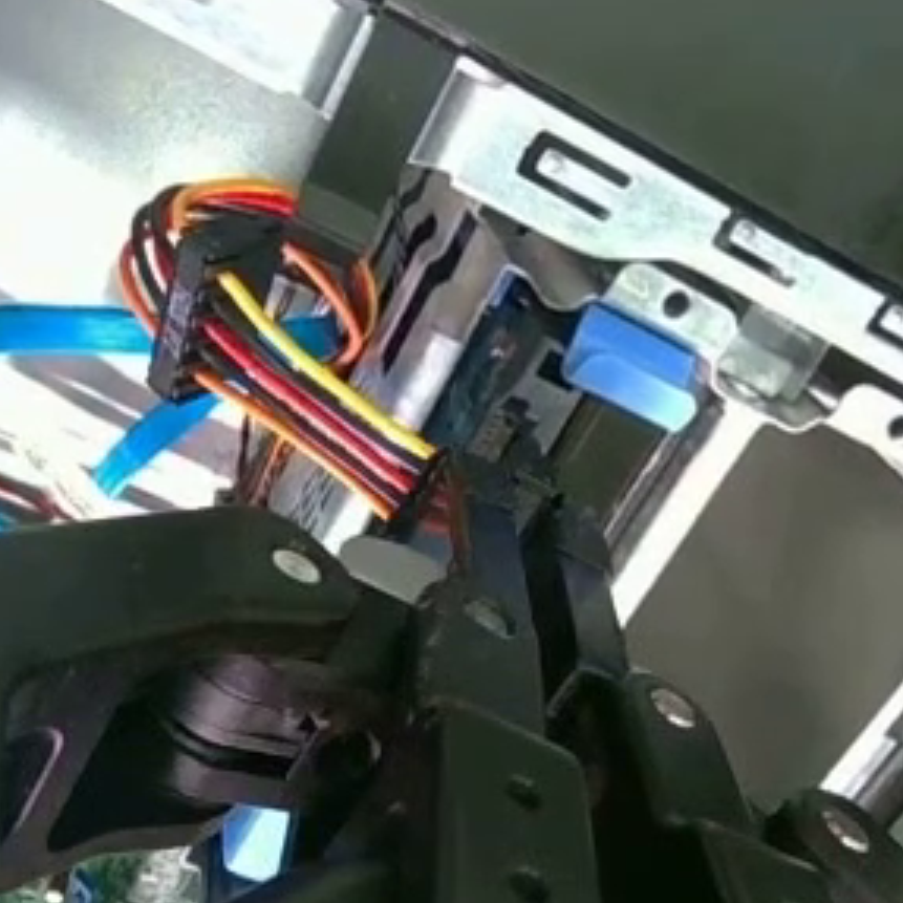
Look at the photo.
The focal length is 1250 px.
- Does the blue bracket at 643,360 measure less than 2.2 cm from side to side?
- Yep
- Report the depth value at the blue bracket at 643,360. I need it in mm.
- Depth: 156 mm.
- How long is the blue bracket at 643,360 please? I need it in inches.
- 0.7 in.
